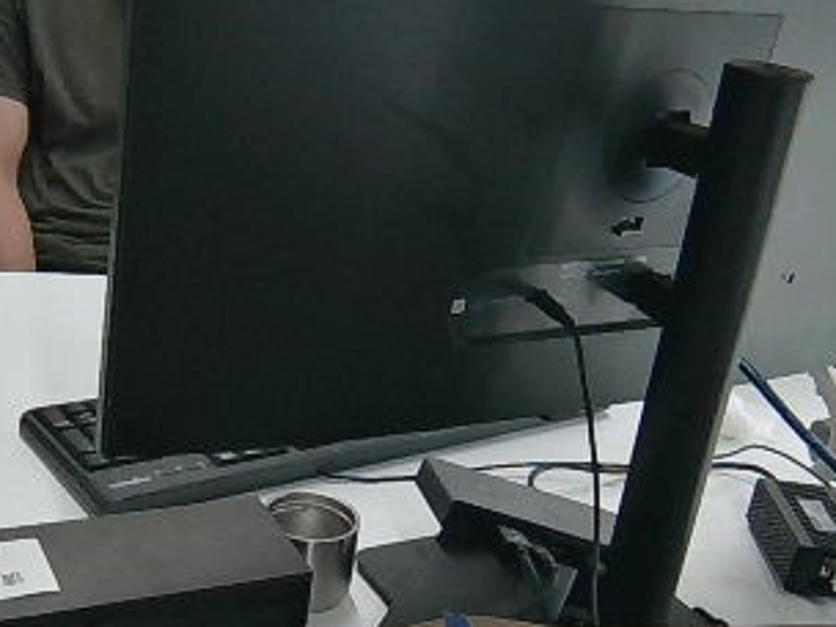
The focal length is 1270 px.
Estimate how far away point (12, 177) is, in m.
1.582
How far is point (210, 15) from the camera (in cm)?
49.7
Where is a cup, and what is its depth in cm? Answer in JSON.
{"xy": [323, 523], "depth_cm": 75.0}
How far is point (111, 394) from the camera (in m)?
0.583
